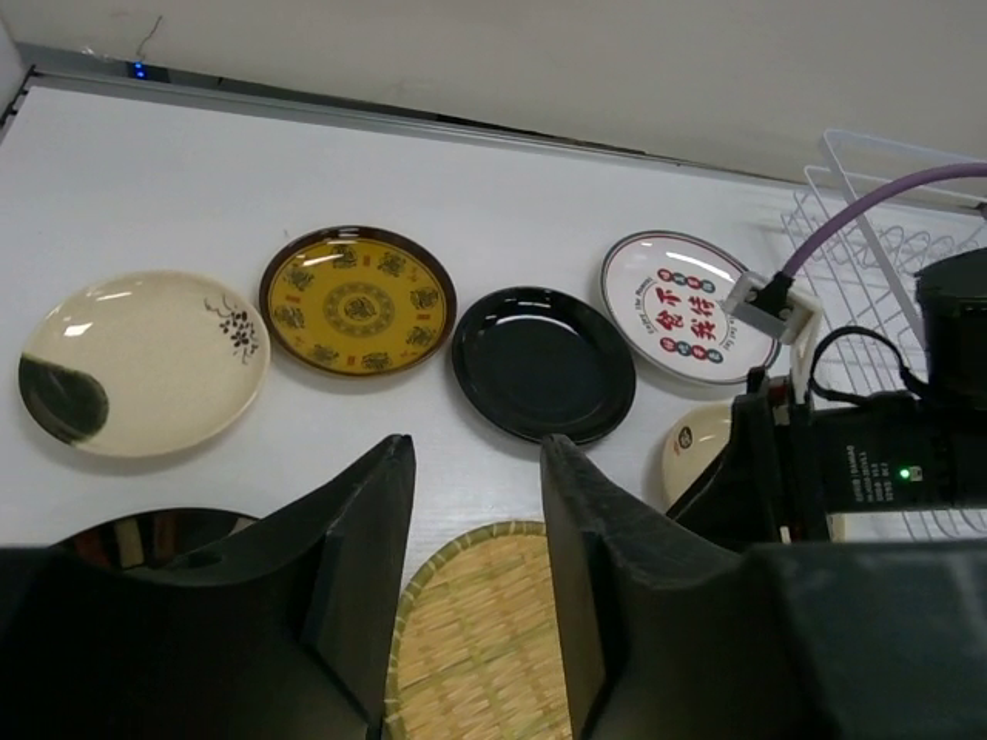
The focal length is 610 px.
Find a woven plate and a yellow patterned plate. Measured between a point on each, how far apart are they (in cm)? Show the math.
Woven plate: at (474, 674), depth ≈ 34.3 cm
Yellow patterned plate: at (358, 301), depth ≈ 47.8 cm
Difference across the image ≈ 25.0 cm
Depth difference = 47.8 - 34.3 = 13.5 cm
Total distance = √(difference across the image² + depth difference²) = √(25.0² + 13.5²) = 28.4 cm
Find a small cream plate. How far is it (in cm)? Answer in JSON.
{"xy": [148, 361], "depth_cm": 40.9}
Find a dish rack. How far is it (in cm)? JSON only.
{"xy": [861, 276], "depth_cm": 65.8}
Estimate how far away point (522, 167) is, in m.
0.63
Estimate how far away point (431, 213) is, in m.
0.56
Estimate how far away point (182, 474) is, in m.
0.38
